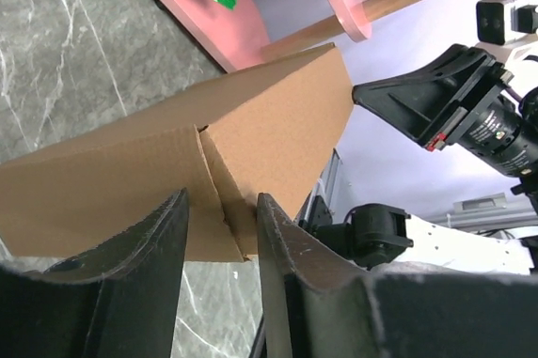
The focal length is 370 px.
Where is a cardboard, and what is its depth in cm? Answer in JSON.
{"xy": [257, 130], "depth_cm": 17.3}
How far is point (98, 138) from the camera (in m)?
0.21
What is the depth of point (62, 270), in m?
0.07
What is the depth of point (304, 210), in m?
0.66
